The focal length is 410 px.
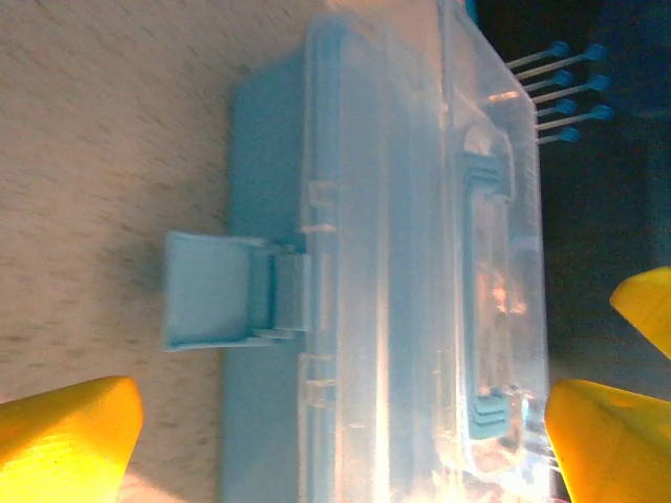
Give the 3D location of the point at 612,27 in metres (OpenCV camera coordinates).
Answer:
(0.335, -0.269, 0.487)

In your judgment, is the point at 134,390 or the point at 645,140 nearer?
the point at 134,390

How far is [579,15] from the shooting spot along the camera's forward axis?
1.651 ft

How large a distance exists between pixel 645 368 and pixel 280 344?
0.599m

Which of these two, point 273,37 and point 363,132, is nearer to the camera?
point 363,132

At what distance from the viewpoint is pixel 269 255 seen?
18.6cm

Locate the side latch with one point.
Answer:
(215, 290)

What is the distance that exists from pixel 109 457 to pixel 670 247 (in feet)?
2.077

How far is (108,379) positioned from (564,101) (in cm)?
61.2

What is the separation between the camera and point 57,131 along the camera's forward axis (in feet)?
0.538

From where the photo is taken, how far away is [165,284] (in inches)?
7.64

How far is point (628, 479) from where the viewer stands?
0.223 ft

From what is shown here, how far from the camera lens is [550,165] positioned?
1.846 ft

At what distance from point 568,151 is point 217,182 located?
0.510 m

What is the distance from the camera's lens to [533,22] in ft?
1.749

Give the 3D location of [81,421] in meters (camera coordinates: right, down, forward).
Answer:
(-0.047, 0.032, 0.075)

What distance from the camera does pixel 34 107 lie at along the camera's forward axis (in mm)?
159

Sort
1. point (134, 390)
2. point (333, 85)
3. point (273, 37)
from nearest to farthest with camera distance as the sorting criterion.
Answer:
point (134, 390), point (333, 85), point (273, 37)
